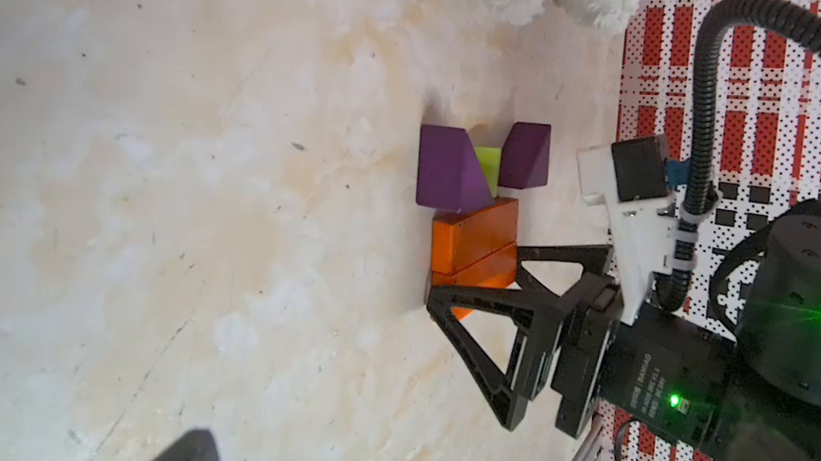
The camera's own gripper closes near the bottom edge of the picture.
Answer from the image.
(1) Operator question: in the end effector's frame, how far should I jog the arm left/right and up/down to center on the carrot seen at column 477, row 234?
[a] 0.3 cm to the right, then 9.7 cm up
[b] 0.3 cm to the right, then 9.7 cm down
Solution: b
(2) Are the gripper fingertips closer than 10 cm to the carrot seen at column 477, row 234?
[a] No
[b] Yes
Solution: a
